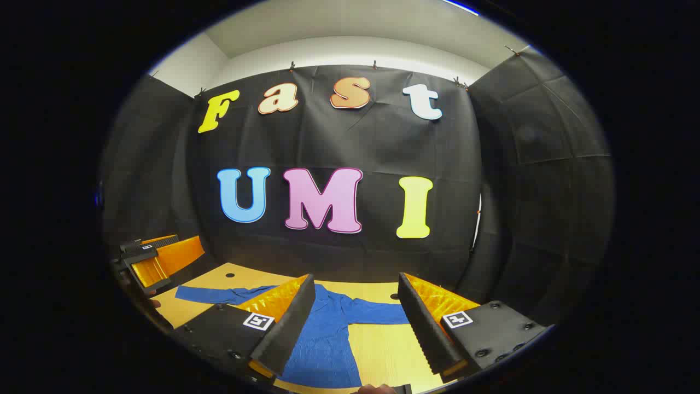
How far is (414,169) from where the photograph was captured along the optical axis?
777 millimetres

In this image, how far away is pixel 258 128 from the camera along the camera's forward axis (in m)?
0.778

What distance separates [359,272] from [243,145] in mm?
973

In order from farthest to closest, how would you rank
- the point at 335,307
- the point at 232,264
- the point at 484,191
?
1. the point at 232,264
2. the point at 484,191
3. the point at 335,307

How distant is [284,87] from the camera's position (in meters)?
0.796

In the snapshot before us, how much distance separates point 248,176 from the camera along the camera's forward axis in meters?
0.772

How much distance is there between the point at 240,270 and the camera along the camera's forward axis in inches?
31.46

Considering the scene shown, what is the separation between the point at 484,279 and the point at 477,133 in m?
0.940

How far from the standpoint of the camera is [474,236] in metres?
0.767

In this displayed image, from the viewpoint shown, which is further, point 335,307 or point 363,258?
point 363,258

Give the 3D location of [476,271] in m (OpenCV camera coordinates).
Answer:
(0.673, 0.431, 0.694)

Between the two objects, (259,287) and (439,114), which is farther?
(439,114)

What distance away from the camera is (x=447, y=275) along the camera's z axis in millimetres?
785

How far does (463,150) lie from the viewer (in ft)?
2.566

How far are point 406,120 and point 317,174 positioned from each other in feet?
1.827

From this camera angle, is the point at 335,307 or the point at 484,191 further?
the point at 484,191

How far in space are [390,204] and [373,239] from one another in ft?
0.638

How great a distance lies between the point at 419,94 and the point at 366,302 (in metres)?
1.268

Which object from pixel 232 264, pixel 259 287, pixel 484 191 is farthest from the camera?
pixel 232 264

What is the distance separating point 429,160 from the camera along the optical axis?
30.82 inches

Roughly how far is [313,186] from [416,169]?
48.5cm

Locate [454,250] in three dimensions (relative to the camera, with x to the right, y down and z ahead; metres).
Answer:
(0.538, 0.291, 0.770)

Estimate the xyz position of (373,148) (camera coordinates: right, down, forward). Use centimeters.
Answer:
(10.1, -28.0, 77.9)
